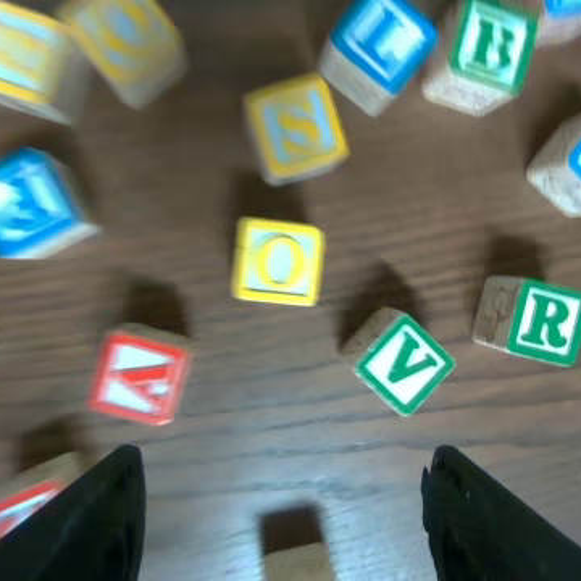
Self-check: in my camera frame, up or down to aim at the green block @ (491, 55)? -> up
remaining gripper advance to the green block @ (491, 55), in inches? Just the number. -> 6
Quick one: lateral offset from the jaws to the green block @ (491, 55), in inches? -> right by 3
